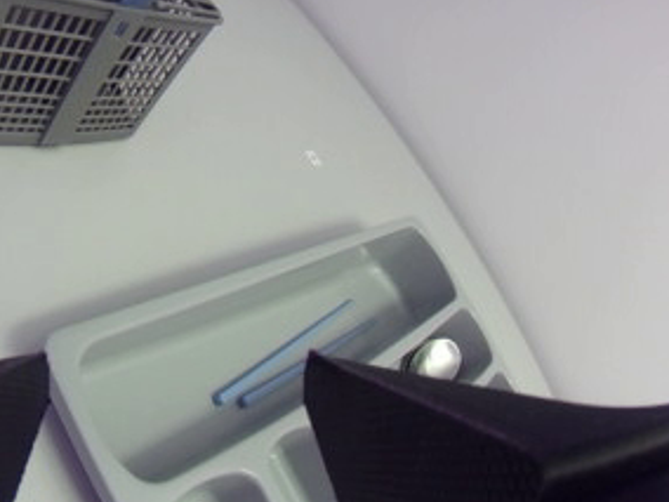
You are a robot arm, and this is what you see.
- estimated 3D distance, pixel column 71, row 352 to pixel column 533, row 243: 631 mm
- closer to viewer pixel column 12, row 126 vs pixel column 535, row 333: pixel column 12, row 126
- depth to pixel column 533, row 243: 705 mm
- pixel column 69, row 474 depth value: 210 mm
- closer to viewer pixel column 71, row 352 vs pixel column 330, row 491: pixel column 71, row 352
- estimated 3D distance, pixel column 330, row 491 to pixel column 580, row 111: 579 mm
- pixel column 580, row 111 range from camera: 643 mm
